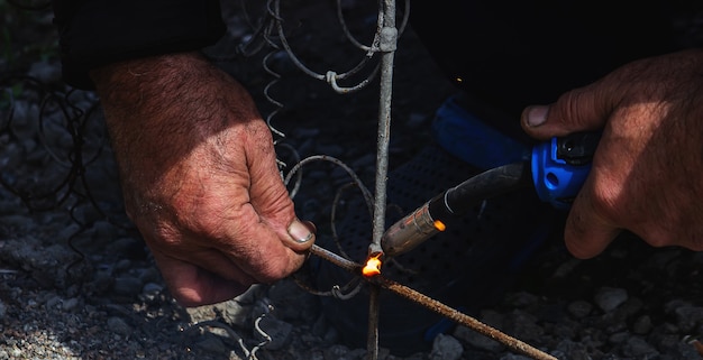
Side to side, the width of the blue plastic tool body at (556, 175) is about 4 cm.
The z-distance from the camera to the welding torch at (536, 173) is 84 cm.
